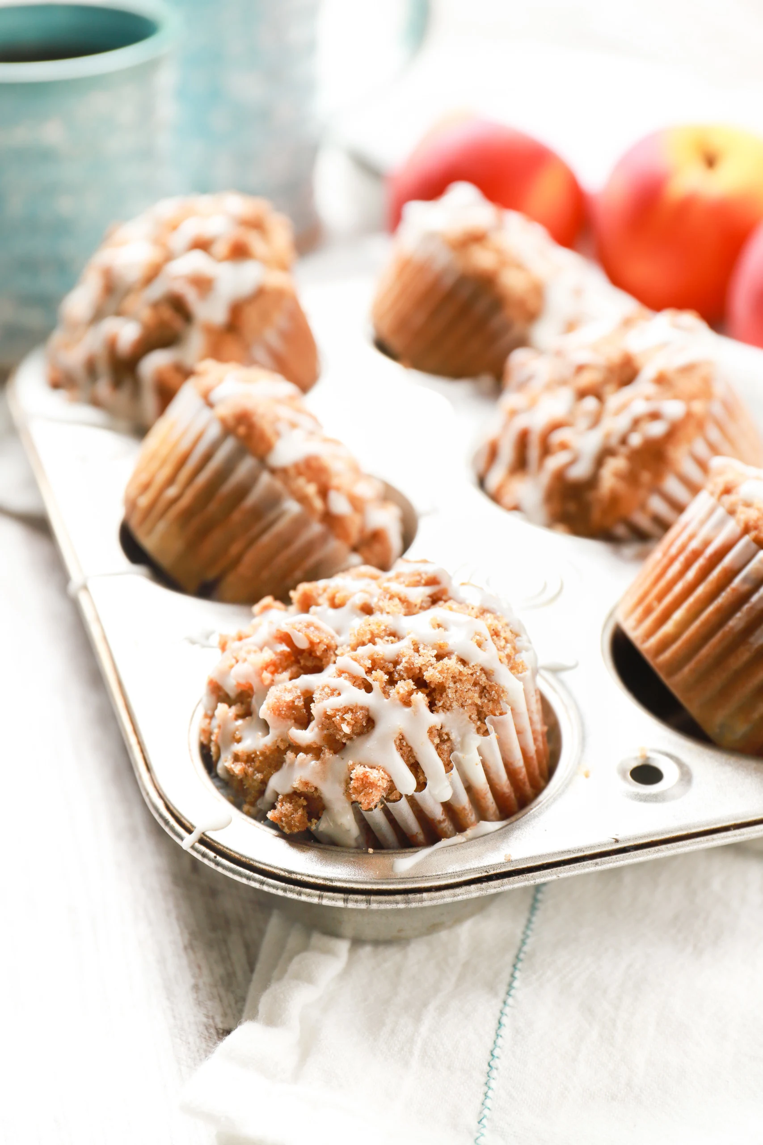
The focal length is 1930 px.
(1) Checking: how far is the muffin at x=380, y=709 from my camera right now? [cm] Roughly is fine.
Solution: The muffin at x=380, y=709 has a depth from the camera of 41 cm.
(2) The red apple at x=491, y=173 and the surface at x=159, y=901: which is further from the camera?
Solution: As for the red apple at x=491, y=173 and the surface at x=159, y=901, the farther away is the red apple at x=491, y=173.
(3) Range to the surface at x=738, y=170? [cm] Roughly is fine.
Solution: Seen from the camera, the surface at x=738, y=170 lies at a depth of 61 cm.
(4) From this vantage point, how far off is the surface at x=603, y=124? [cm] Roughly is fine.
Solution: The surface at x=603, y=124 lies at roughly 74 cm from the camera.
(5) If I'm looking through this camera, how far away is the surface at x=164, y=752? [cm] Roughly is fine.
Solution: In camera coordinates, the surface at x=164, y=752 has a depth of 43 cm.
